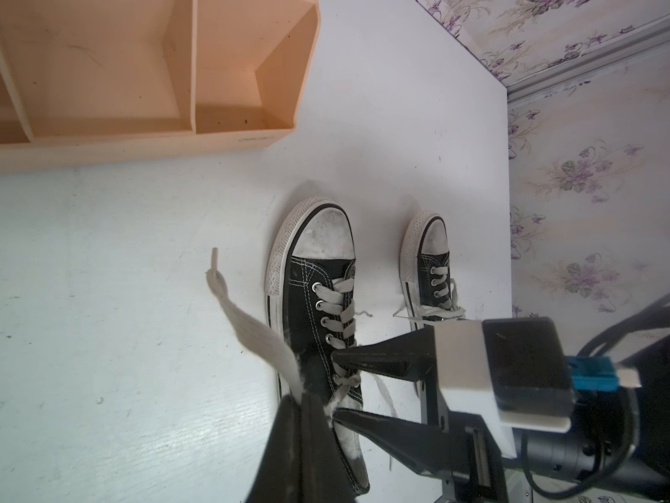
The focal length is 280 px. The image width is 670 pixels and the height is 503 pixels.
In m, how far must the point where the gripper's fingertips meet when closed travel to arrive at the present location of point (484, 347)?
0.109

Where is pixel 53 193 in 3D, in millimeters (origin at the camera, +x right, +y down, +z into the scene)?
(-174, -33, 155)

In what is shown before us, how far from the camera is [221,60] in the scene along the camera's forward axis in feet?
0.686

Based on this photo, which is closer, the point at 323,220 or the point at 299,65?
the point at 299,65

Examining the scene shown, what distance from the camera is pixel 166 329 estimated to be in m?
0.198

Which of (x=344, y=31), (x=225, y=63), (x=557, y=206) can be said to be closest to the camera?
(x=225, y=63)

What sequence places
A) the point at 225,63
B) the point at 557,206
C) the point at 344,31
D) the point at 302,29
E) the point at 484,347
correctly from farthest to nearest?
the point at 557,206
the point at 344,31
the point at 225,63
the point at 302,29
the point at 484,347

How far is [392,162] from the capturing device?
388 millimetres

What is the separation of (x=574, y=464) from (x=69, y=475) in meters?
0.306

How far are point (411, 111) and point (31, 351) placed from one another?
468mm

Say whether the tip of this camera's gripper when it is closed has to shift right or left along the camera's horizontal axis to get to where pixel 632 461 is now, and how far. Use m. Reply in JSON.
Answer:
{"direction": "right", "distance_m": 0.164}

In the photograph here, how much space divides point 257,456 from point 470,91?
63.0cm

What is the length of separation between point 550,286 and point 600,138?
30.8 centimetres

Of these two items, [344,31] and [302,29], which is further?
[344,31]

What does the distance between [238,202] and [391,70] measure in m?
0.292

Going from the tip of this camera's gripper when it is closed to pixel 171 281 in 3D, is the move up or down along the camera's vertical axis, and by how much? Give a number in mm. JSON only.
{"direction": "up", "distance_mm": 28}

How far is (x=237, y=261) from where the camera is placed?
0.774ft

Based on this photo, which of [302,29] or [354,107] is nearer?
[302,29]

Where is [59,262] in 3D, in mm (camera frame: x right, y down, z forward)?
(-172, 7, 157)

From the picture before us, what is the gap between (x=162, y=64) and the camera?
16.9 cm

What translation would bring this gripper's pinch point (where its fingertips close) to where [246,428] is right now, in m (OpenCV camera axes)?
(-0.067, 0.095, 0.144)

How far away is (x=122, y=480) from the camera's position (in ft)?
0.584

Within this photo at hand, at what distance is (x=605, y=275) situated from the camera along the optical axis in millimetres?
644

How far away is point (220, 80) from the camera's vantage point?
0.724 ft

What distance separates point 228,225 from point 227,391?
0.130 meters

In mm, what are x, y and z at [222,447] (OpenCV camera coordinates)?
(-93, 151, 225)

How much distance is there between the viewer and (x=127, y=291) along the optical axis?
0.181 meters
